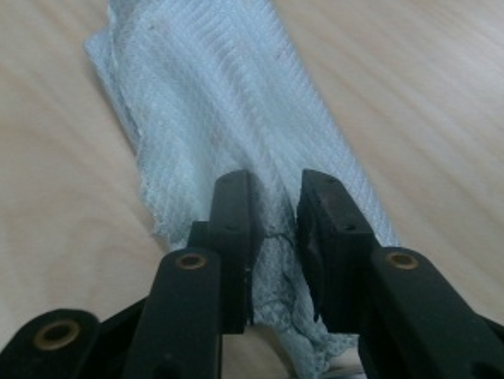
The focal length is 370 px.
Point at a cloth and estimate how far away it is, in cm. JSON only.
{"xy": [239, 100], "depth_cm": 11.0}
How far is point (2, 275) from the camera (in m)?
0.109
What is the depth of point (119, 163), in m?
0.122
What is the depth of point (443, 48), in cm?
14.9
